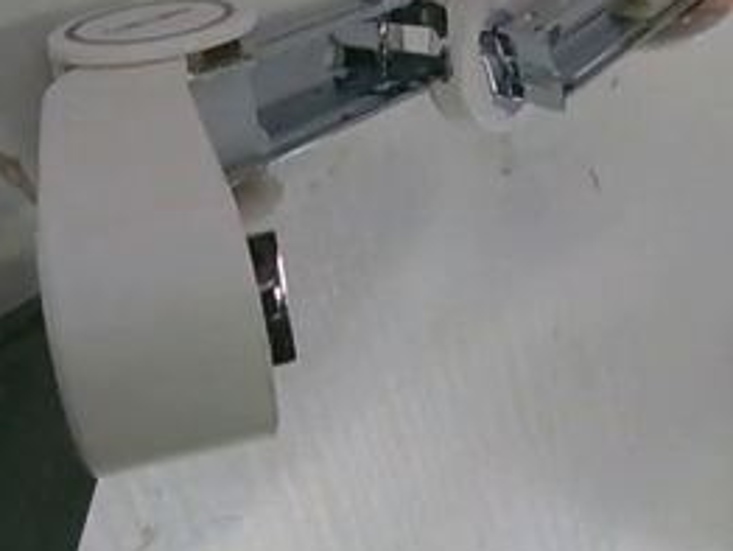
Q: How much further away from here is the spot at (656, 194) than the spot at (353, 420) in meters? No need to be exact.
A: Looks like 0.05 m.
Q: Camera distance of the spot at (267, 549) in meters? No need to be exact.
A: Around 0.19 m.
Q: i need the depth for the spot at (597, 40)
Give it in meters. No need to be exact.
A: It's roughly 0.19 m from the lens.
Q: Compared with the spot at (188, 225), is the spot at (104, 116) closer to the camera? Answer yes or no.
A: No
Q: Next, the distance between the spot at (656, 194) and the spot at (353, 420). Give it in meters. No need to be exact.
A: Close to 0.10 m.
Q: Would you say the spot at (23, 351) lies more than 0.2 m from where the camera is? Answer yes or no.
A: No
